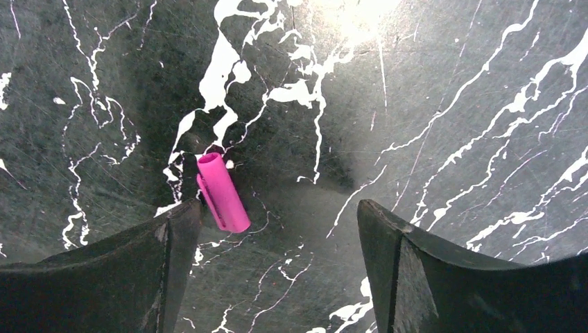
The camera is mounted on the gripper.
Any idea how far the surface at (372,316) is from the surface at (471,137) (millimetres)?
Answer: 145mm
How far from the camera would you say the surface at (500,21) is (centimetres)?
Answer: 12.4cm
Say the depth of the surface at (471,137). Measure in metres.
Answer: 0.151m
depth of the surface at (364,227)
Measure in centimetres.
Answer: 13.7cm
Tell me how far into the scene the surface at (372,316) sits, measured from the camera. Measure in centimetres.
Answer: 21.9cm
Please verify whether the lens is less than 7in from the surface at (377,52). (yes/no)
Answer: Yes
